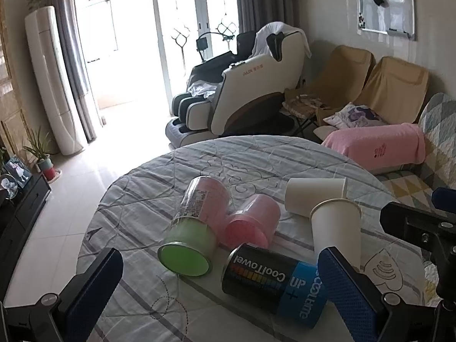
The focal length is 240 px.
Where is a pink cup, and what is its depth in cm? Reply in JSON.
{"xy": [254, 223], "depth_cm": 27.0}
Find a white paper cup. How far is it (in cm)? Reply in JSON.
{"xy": [303, 192], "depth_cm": 31.7}
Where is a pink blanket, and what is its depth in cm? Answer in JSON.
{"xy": [378, 147], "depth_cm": 84.1}
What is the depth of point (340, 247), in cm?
22.7
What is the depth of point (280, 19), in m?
2.159
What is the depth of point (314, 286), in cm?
18.7
